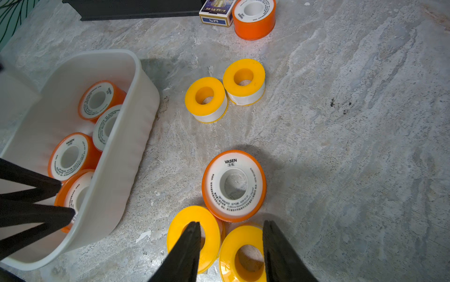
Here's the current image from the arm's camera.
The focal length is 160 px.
Lateral offset, tool tip to the shallow white plastic tray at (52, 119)? Round it.
Roughly 27cm to the left for the shallow white plastic tray.
Along the gripper's axis, how far is the shallow white plastic tray ahead of the jaws? Round it.
Still 16cm.
